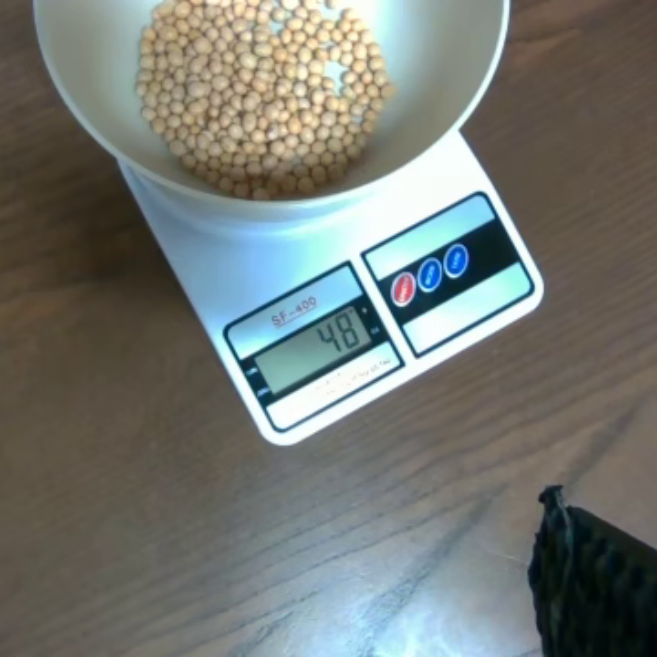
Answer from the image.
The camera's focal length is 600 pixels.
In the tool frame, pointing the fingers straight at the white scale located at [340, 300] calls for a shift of 3.6 cm right and 3.6 cm down.
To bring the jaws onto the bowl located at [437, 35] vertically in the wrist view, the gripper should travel 7.4 cm up.
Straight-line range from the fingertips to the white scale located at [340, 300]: 18.8 cm.
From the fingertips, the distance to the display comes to 18.3 cm.
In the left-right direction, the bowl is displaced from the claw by 7.1 cm right.
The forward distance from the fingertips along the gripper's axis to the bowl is 19.7 cm.
